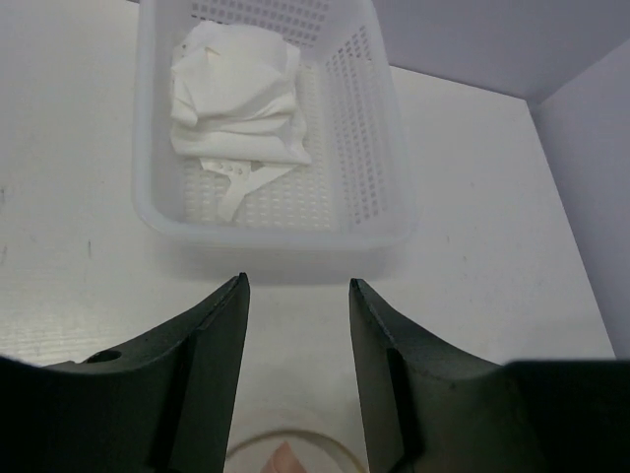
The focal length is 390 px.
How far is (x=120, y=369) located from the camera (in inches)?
2.46

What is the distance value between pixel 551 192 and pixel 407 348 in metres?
0.73

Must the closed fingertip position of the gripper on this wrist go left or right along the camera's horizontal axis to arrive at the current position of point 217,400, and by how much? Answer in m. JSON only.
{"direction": "left", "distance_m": 0.020}

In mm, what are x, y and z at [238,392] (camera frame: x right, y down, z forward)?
(-72, 147, 368)

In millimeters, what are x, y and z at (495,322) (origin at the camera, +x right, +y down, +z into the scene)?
(250, 115, 526)

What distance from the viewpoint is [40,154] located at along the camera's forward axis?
36.9 cm

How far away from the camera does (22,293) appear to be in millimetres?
326

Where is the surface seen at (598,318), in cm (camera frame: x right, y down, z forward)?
(46.2, 12.9, 61.8)

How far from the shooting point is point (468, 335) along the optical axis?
1.639ft

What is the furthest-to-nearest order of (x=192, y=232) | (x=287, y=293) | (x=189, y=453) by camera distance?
1. (x=287, y=293)
2. (x=192, y=232)
3. (x=189, y=453)

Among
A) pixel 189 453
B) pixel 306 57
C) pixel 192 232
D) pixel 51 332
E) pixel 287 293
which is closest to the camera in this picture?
pixel 189 453

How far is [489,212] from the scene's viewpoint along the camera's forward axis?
1.958 ft

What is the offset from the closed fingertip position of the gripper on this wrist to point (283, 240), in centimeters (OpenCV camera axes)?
(-2.0, -1.6, 17.4)

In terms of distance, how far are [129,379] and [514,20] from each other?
69.7 cm

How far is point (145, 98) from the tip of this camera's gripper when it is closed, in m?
0.26

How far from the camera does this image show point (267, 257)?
425 millimetres

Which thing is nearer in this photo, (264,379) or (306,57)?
(264,379)

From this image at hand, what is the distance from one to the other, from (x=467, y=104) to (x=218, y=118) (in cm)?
46.4

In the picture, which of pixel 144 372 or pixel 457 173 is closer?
pixel 144 372

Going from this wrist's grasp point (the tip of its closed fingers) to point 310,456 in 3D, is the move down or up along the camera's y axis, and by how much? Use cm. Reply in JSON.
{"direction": "down", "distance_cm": 12.9}

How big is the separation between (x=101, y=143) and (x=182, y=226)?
0.586 feet

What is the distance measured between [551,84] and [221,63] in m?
0.64

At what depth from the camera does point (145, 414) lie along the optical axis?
0.200 ft

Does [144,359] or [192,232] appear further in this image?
[192,232]

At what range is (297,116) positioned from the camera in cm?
47.6

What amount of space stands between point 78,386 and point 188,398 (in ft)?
0.13

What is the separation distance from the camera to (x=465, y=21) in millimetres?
558
